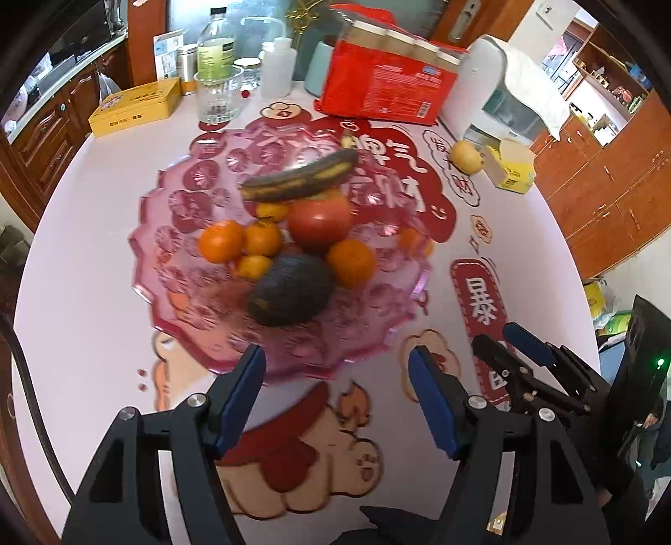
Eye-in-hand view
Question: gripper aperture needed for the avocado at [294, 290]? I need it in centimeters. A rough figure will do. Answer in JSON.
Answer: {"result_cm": 5}

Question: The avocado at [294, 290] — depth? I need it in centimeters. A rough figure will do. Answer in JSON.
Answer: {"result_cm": 18}

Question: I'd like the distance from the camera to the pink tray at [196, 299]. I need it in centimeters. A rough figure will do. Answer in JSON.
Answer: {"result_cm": 19}

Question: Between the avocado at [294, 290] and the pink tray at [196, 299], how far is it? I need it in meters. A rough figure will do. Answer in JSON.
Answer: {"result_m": 0.09}

